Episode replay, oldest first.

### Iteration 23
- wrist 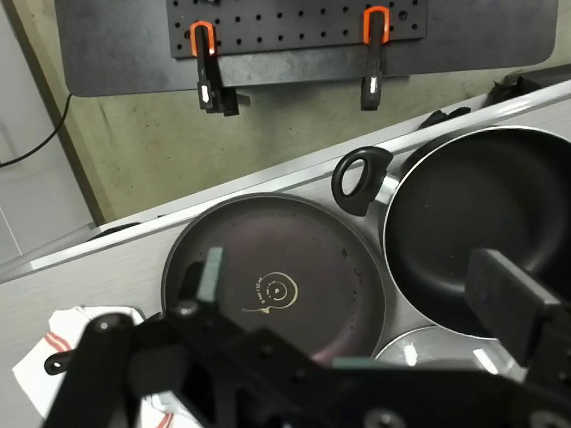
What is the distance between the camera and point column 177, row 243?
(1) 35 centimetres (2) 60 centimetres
2

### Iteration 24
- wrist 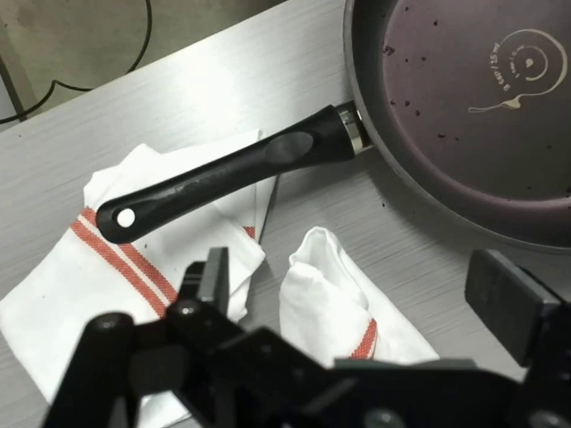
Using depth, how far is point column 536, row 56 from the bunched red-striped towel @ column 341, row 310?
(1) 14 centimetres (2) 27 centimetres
2
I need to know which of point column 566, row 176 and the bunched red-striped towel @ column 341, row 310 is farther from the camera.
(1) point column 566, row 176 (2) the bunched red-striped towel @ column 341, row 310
1
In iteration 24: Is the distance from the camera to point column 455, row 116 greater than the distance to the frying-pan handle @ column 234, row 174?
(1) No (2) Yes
2
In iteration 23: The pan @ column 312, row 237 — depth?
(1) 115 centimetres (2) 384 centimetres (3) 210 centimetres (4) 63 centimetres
4

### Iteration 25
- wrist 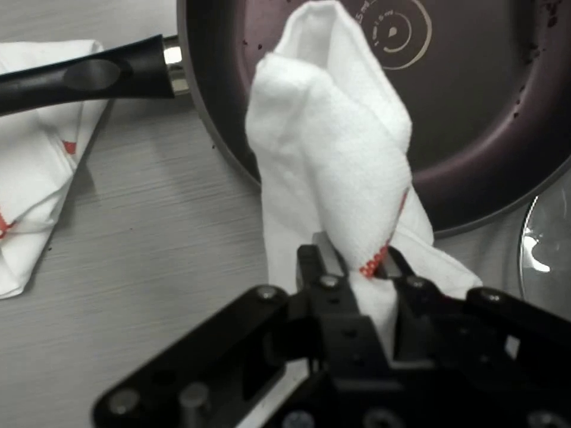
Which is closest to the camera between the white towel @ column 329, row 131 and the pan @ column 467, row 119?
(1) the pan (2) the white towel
2
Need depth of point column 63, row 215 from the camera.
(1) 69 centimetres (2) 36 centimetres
2
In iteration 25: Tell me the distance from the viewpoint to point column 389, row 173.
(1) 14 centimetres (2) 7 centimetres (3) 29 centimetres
1
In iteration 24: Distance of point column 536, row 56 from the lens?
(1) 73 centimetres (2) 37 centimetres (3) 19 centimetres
2

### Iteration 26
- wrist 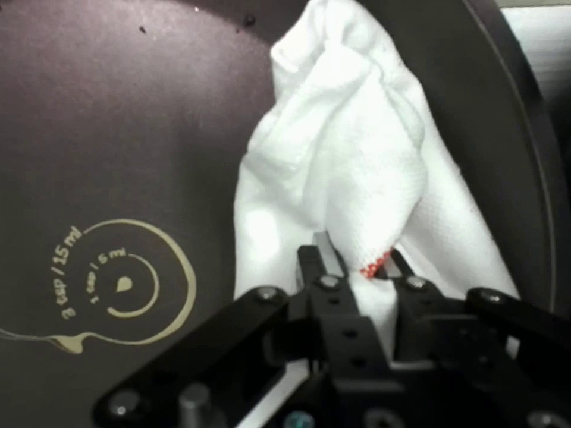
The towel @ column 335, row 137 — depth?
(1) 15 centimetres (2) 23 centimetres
1
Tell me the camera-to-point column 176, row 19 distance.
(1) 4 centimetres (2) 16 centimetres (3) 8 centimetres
2
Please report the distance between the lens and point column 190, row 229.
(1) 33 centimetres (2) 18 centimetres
2
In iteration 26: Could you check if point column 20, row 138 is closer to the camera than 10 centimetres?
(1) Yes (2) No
2
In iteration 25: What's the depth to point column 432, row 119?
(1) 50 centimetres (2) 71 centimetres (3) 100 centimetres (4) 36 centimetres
4
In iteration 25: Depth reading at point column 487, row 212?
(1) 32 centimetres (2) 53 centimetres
1
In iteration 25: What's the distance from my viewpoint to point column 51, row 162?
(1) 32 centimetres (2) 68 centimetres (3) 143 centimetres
1
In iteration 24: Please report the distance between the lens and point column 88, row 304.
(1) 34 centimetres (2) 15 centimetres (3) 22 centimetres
1
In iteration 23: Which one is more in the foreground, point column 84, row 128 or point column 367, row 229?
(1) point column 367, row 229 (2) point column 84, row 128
1
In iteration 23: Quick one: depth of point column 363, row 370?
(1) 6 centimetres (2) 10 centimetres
2
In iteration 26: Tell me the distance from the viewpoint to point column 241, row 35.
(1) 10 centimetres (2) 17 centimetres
2
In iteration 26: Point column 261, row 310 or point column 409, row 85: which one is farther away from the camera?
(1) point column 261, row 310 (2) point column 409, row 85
2
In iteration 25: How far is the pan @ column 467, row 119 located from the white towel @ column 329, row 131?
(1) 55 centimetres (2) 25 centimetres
2
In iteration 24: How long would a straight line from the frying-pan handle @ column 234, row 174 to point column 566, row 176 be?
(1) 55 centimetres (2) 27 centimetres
2
